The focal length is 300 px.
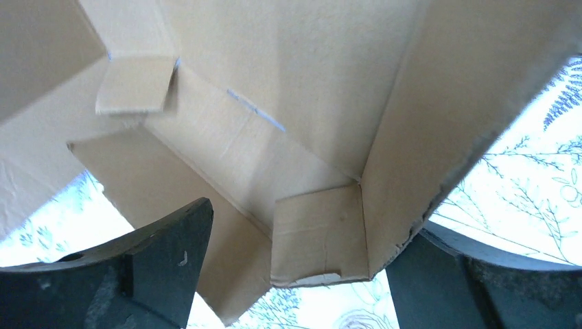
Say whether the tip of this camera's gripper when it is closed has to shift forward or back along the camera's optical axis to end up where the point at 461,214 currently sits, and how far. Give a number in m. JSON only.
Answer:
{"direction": "forward", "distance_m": 0.036}

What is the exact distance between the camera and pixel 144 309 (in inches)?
3.29

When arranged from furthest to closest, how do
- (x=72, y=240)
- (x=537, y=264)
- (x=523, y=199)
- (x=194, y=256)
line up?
(x=72, y=240) → (x=523, y=199) → (x=194, y=256) → (x=537, y=264)

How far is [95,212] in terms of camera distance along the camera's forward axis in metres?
0.25

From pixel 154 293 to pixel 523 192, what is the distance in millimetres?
205

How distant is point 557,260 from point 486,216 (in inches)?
1.66

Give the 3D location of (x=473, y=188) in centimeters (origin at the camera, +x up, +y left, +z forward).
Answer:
(-1.3, -11.3, 18.6)

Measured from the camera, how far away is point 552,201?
0.17m

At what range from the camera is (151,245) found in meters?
0.09

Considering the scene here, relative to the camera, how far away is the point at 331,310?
0.630ft

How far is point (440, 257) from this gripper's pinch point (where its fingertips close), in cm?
8.0

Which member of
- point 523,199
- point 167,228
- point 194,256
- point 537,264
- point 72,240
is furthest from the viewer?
point 72,240

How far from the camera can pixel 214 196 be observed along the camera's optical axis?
0.19 m

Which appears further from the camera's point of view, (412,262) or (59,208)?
(59,208)

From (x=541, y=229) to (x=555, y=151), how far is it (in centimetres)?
4.9

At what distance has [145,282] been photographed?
0.09 meters

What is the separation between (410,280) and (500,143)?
135mm

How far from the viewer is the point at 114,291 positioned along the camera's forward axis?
0.07 meters

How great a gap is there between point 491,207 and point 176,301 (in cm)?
18.3

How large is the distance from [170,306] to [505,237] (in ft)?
0.61

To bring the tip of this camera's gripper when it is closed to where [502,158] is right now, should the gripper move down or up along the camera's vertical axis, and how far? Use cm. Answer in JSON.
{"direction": "up", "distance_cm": 2.4}

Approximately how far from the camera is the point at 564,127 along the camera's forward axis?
181mm

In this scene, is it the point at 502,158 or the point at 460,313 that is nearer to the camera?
the point at 460,313

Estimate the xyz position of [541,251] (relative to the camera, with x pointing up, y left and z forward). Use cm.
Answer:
(-4.9, -14.5, 17.2)

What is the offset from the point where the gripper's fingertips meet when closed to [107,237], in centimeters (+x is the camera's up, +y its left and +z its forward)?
(-3.9, 15.2, 9.1)

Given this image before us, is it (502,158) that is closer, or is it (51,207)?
(502,158)

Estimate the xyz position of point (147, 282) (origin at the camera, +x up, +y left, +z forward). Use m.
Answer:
(-0.033, 0.043, 0.086)
